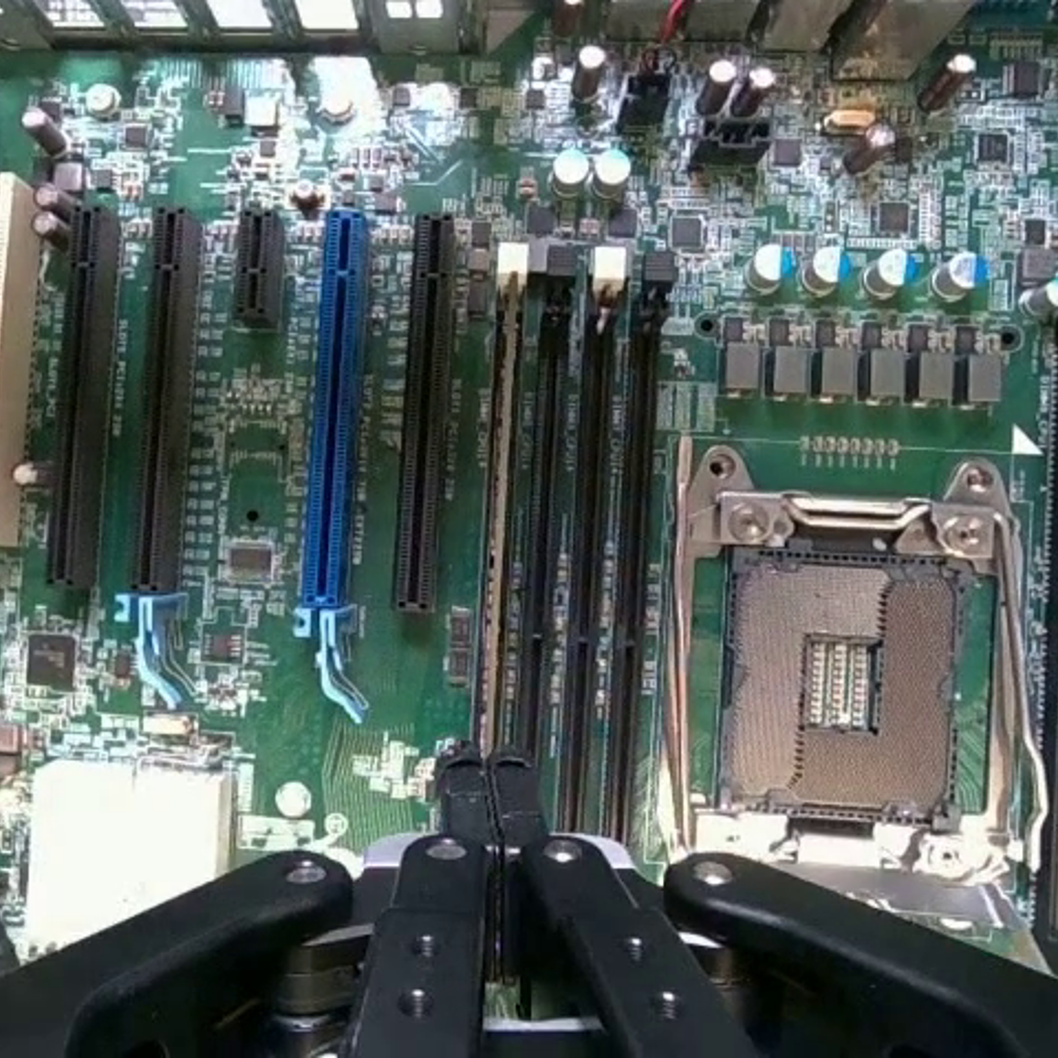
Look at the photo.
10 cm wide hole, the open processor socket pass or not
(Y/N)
Y

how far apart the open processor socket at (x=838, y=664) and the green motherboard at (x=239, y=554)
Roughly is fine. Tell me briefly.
I get 14 cm.

